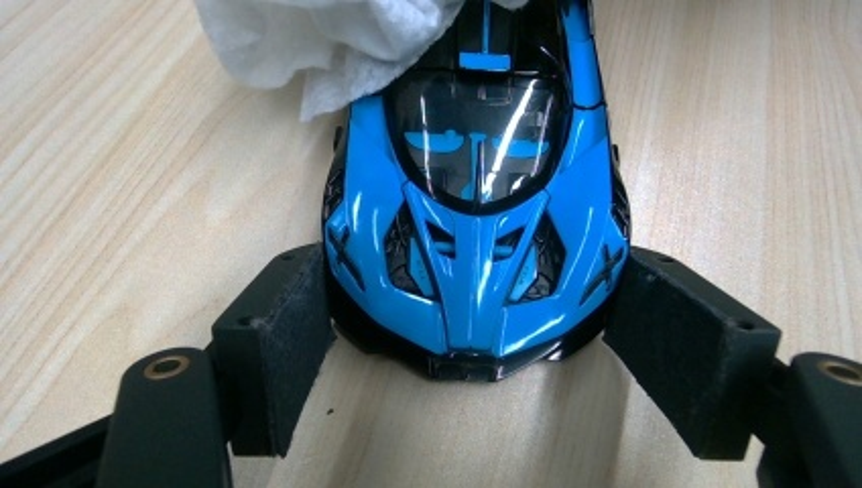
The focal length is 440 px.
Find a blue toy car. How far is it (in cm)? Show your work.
Position in the image: (476, 202)
Edge pixels: (326, 190), (623, 190)
Size in the image = 623 − 326 = 297 px
True size ≈ 6.0 cm
Depth = focal length × true size ÷ size in the image = 440 × 6.0 ÷ 297 = 8.9 cm
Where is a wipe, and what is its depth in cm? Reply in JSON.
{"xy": [348, 43], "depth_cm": 10.2}
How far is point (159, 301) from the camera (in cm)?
11.1
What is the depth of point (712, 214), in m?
0.12
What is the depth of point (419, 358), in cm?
9.6
